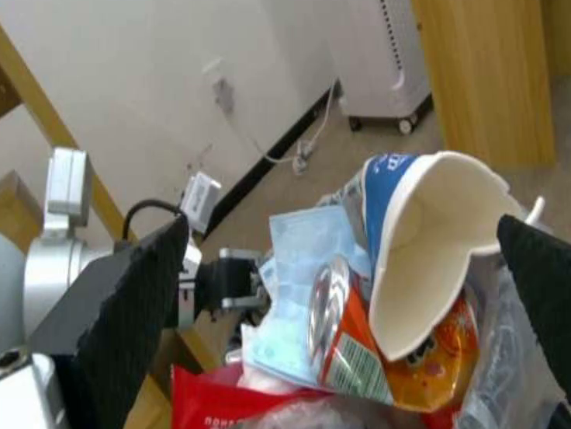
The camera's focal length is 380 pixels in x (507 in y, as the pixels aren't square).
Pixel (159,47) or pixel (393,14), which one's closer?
pixel (393,14)
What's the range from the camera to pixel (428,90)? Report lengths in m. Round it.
1.2
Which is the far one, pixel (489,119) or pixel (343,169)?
pixel (343,169)
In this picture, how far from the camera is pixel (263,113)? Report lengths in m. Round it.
1.5
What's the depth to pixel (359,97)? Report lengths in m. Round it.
1.3
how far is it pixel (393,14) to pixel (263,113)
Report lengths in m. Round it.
0.6
